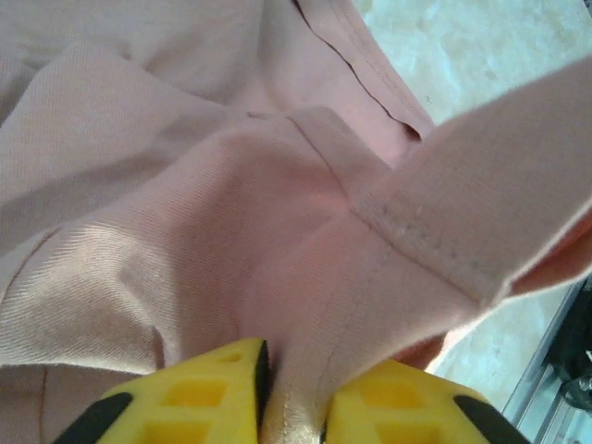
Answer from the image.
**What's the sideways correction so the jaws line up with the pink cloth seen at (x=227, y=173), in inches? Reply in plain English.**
The lateral offset of the pink cloth seen at (x=227, y=173) from the gripper fingertips is 0.7 in to the left.

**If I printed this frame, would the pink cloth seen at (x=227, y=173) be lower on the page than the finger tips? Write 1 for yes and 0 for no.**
0.

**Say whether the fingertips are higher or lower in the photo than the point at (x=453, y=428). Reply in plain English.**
In the photo, the fingertips appear higher than the point at (x=453, y=428).

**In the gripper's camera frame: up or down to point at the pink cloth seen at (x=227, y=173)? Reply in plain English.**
Going by the hand-eye camera, the hand must shift toward the pink cloth seen at (x=227, y=173) up.

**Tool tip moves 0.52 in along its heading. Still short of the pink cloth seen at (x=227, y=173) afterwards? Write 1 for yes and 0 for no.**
1

